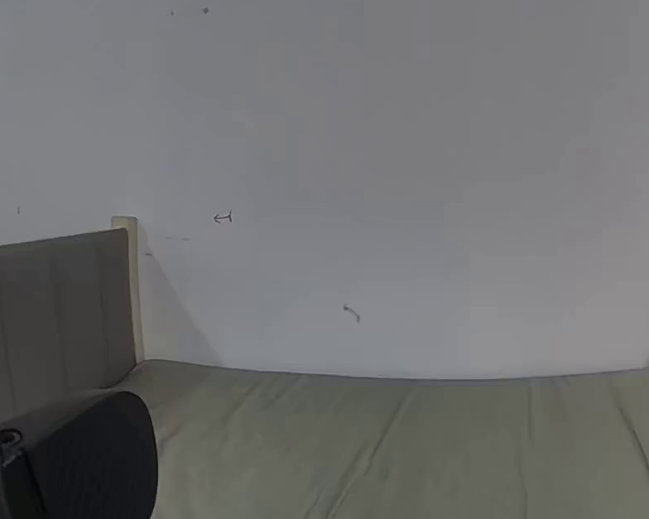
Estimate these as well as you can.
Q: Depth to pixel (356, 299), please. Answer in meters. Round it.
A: 1.18m
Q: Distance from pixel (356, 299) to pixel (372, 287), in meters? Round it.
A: 0.05m
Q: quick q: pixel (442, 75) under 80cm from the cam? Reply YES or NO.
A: NO
